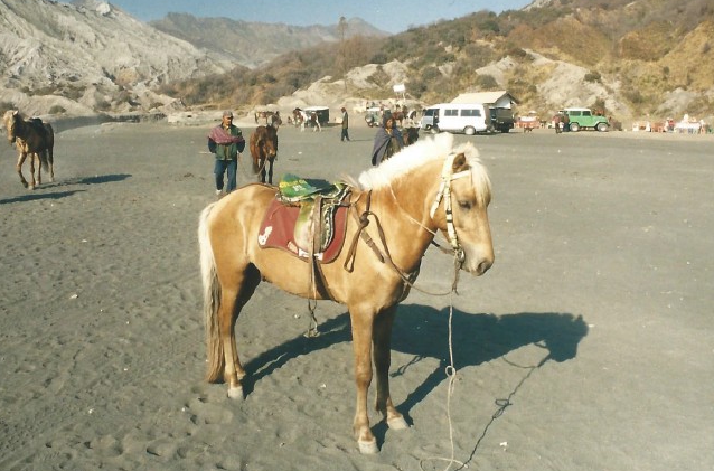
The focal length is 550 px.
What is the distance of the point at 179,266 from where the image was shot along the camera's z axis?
7987 millimetres

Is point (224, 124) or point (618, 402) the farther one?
point (224, 124)

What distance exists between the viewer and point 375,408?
4.63 meters

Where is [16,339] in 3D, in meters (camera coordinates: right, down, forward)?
(-3.47, 1.06, 5.47)

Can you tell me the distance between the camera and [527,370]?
5411 millimetres

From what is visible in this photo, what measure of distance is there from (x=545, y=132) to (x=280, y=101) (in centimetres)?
3272

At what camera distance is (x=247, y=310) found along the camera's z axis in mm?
6641

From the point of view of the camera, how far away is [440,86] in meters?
59.8

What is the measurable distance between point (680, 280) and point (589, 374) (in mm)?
3509

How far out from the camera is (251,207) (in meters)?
4.53

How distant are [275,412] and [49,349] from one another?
98.4 inches

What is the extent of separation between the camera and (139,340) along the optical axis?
5640 millimetres

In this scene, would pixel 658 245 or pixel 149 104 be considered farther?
pixel 149 104

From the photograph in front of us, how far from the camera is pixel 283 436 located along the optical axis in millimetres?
4229

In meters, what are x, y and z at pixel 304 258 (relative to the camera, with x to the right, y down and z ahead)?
(-0.40, 0.17, 4.12)

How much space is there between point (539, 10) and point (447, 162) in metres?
75.9

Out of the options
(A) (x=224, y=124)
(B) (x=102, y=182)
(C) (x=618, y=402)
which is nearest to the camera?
(C) (x=618, y=402)

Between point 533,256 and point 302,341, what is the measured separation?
4672mm

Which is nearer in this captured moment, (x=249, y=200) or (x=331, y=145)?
(x=249, y=200)

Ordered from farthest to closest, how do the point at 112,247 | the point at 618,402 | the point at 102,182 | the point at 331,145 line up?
the point at 331,145
the point at 102,182
the point at 112,247
the point at 618,402

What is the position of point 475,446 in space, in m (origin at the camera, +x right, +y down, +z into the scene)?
(0.89, 1.60, 4.28)

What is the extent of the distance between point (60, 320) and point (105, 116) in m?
53.7

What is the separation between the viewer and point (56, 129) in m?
40.3
